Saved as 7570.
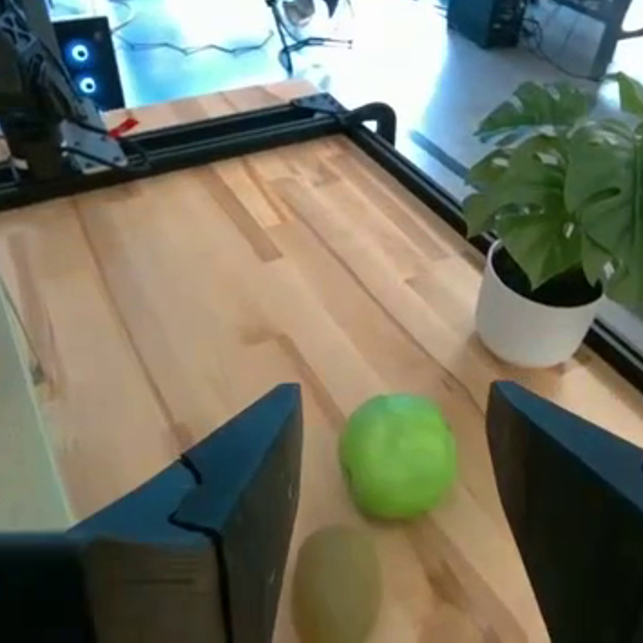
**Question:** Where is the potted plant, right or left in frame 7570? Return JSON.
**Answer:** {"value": "right"}

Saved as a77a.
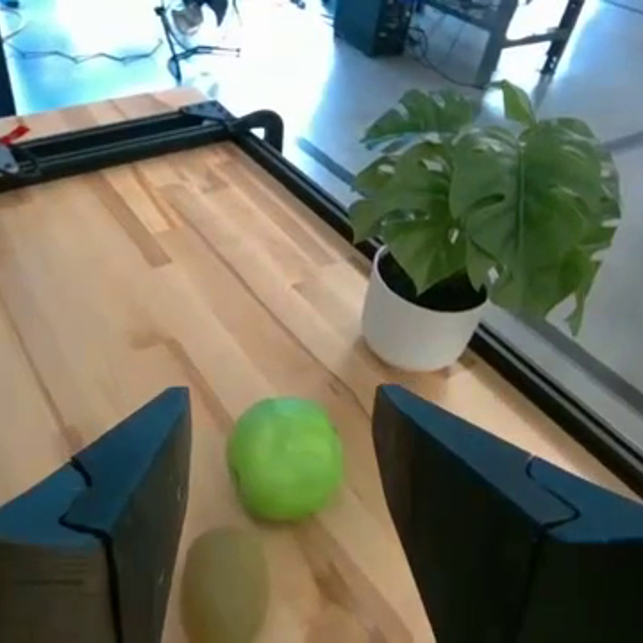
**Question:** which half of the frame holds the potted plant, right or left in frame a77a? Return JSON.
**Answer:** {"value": "right"}

